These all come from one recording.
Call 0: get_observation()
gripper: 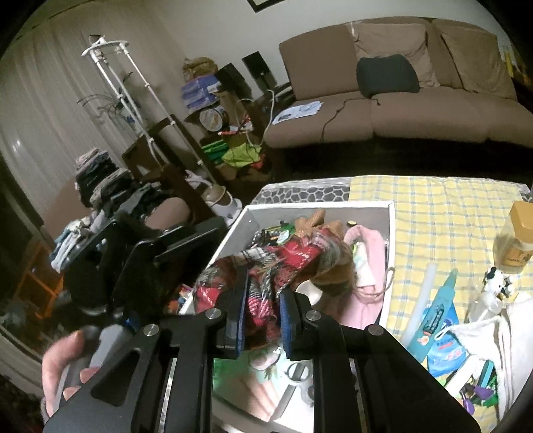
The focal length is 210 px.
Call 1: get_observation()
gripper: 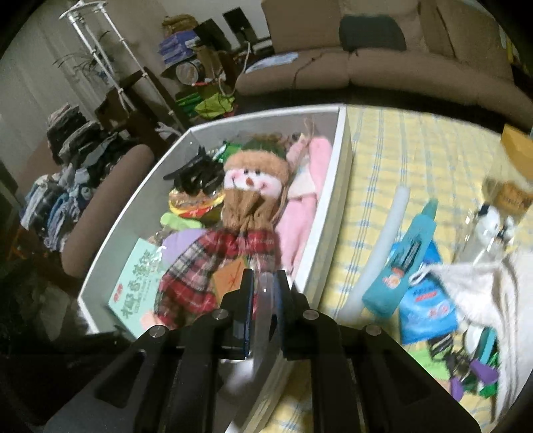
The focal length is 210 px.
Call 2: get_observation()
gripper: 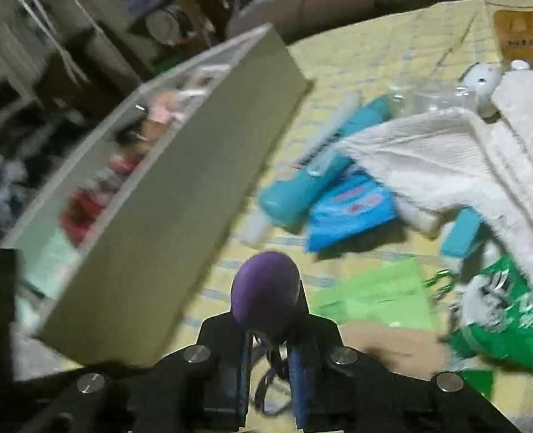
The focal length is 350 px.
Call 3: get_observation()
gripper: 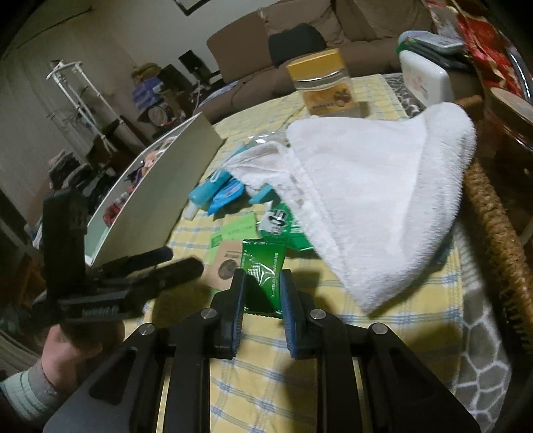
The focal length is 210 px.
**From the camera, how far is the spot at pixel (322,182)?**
187 millimetres.

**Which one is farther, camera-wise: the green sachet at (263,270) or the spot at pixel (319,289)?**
The spot at pixel (319,289).

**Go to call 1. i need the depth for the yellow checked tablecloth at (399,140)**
290 millimetres.

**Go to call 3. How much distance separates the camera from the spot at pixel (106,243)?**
234 millimetres.

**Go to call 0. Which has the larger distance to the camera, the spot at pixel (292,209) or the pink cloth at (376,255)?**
The spot at pixel (292,209).

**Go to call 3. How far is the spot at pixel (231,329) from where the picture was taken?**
72 millimetres.

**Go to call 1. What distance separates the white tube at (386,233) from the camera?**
211 millimetres.

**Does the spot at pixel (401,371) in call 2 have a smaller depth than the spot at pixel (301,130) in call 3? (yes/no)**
Yes.

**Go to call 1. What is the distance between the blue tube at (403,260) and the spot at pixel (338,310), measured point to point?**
87 millimetres.

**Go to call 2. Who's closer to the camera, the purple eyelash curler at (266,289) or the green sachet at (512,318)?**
The purple eyelash curler.

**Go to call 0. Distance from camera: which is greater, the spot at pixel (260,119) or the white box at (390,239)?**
The spot at pixel (260,119).

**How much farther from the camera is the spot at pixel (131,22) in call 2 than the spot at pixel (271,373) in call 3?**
1628 millimetres.

